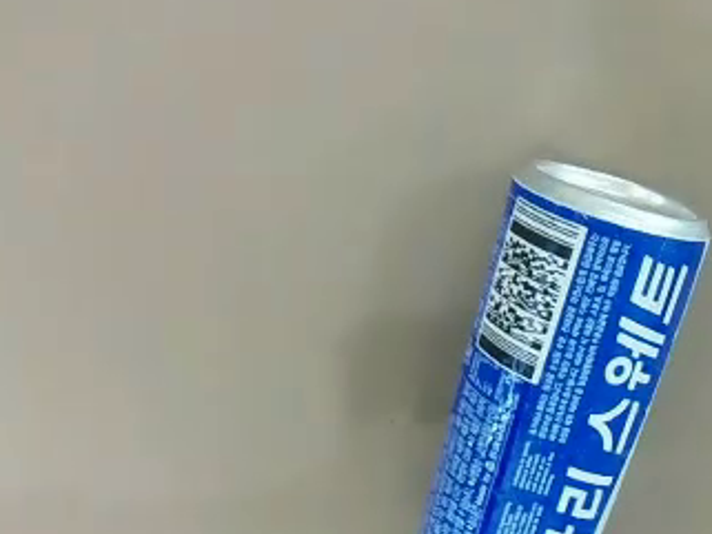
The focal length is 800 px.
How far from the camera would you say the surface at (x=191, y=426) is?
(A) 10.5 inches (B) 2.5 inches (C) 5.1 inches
A
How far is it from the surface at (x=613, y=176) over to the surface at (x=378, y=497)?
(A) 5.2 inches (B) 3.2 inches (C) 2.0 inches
A
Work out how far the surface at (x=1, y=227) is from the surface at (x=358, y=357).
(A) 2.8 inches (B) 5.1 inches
B
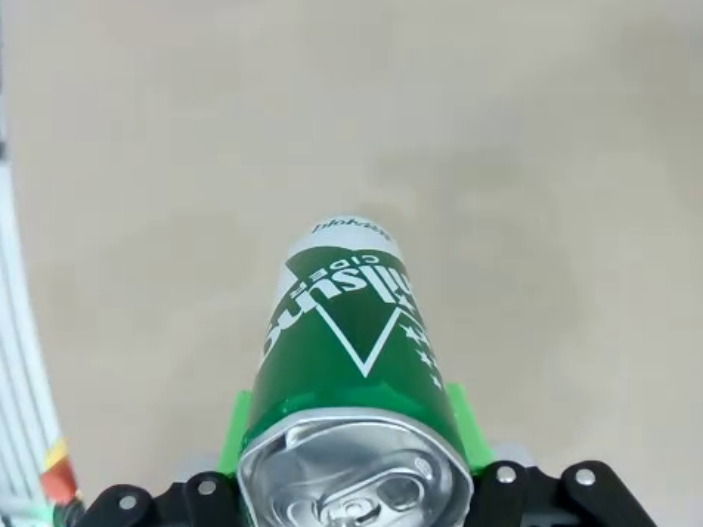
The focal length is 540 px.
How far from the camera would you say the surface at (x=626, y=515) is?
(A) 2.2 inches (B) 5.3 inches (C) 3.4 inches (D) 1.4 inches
C
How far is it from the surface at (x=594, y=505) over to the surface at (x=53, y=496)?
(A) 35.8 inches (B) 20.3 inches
B
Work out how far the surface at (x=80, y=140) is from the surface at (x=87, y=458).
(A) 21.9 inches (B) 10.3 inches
B
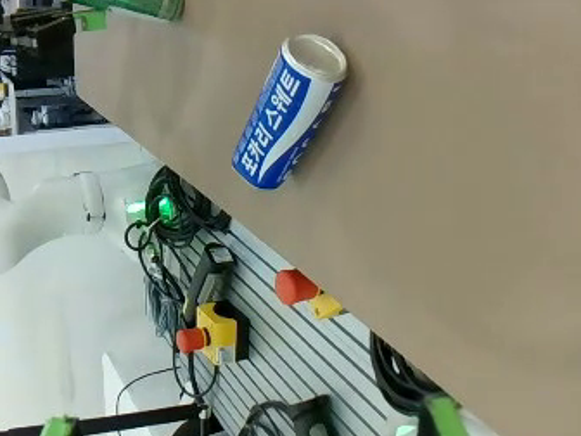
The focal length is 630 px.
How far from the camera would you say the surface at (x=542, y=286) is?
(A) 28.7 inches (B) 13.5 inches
B
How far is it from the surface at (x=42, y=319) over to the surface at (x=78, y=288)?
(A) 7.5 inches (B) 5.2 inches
A
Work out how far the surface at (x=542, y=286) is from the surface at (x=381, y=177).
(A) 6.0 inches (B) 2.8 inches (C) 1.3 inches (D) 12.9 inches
A
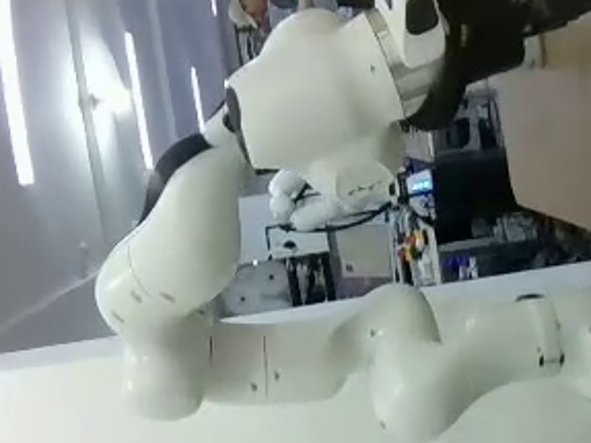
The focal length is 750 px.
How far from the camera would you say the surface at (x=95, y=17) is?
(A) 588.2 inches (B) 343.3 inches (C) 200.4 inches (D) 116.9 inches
C
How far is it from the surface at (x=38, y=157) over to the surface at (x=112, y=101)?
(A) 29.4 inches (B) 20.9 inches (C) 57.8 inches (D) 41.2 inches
C
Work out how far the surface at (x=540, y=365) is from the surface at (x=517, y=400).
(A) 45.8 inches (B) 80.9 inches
A
